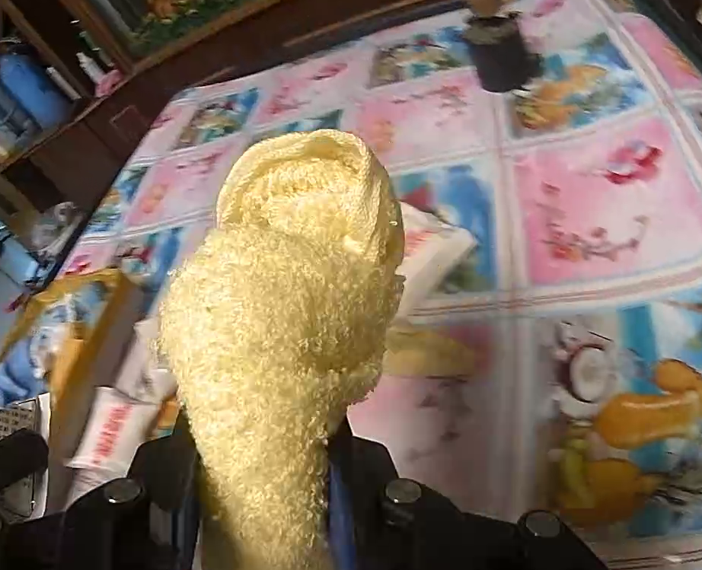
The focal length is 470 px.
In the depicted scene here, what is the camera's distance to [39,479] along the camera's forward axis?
15.4 cm

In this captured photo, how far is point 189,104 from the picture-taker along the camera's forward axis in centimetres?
67.9

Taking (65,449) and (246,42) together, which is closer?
(65,449)

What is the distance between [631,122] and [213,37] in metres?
1.32

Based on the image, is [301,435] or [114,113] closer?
[301,435]

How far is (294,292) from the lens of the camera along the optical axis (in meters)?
0.09

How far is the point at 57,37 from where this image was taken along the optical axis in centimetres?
130.5

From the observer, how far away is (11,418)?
0.527 feet

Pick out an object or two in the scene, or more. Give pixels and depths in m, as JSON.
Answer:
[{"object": "yellow towel", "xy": [283, 314], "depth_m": 0.091}, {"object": "dark jar", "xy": [496, 48], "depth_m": 0.362}]

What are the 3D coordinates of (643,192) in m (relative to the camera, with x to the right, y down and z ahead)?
(0.195, -0.058, 0.260)

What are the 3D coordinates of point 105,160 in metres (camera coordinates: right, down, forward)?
(-0.895, -0.468, 1.526)

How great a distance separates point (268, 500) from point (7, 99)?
80.02 inches

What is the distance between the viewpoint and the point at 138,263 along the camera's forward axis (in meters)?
0.47

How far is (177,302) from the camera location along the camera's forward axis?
3.78 inches

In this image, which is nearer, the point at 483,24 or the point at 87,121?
the point at 483,24

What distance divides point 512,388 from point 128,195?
1.798ft

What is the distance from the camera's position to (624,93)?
30.9cm

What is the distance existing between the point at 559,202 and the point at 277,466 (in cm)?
27.7
